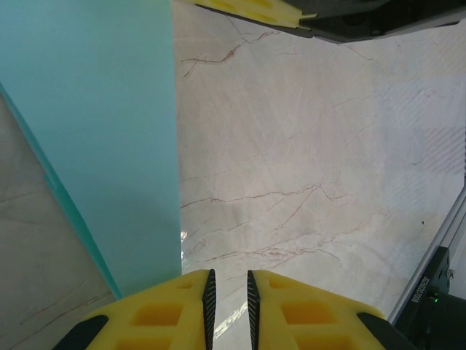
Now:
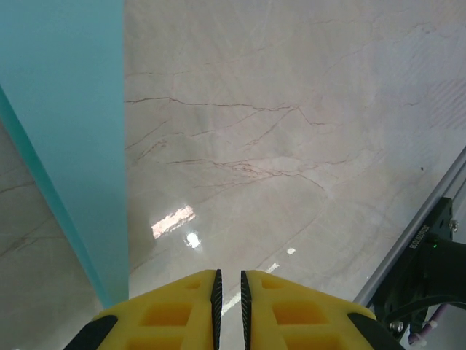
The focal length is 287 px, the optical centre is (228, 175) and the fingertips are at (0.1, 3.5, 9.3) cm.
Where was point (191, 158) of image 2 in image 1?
[227, 252]
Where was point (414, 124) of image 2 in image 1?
[417, 181]
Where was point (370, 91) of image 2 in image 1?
[381, 158]
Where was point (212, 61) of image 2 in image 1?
[249, 157]
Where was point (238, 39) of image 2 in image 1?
[272, 132]
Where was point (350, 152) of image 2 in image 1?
[362, 218]
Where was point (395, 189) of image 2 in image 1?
[400, 246]
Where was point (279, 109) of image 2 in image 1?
[304, 190]
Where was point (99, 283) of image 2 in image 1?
out of view
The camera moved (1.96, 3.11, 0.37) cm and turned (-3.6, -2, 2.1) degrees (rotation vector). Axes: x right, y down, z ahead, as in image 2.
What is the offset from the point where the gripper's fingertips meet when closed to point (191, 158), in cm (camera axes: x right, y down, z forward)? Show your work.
Match in image 1: (227, 252)
Lens distortion: small
With the camera's turn undone = (227, 252) rotated by (3.6, 2, -2.1) degrees = (239, 233)
Shift in y = 233 - 158 = 75 px
Pixels from centre = 233 - 175 = 58 px
Depth = (focal length * move down - pixels from centre * move ahead) / shift = (287 * 3.11 - 58 * 0.37) / 75 = (892.57 - 21.46) / 75 = 871.11 / 75 = 11.6 cm
Right of the camera = (x - centre x) * depth / focal length = (191 - 228) * 11.6 / 287 = -1.5 cm
Down from the camera = (y - centre y) * depth / focal length = (158 - 175) * 11.6 / 287 = -0.7 cm
From the fingertips = (right, down, depth) - fingertips = (-1.5, -0.7, 11.6) - (0.1, 3.5, 9.3) = (-1.6, -4.2, 2.3) cm
If I closed now, would that point be between the fingertips? no
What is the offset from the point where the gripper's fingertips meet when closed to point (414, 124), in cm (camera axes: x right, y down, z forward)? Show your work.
Match in image 1: (417, 181)
Lens distortion: small
With the camera's turn undone = (417, 181) rotated by (3.6, 2, -2.1) degrees = (432, 156)
Shift in y = 156 - 124 = 32 px
Pixels from centre = 156 - 175 = -19 px
Depth = (focal length * move down - pixels from centre * move ahead) / shift = (287 * 3.11 - (-19) * 0.37) / 32 = (892.57 - (-7.03)) / 32 = 899.6 / 32 = 28.1 cm
Right of the camera ~ 18.4 cm
Down from the camera ~ -5.1 cm
From the fingertips = (right, down, depth) - fingertips = (18.4, -5.1, 28.1) - (0.1, 3.5, 9.3) = (18.3, -8.6, 18.8) cm
If I closed now, would that point be between the fingertips? no
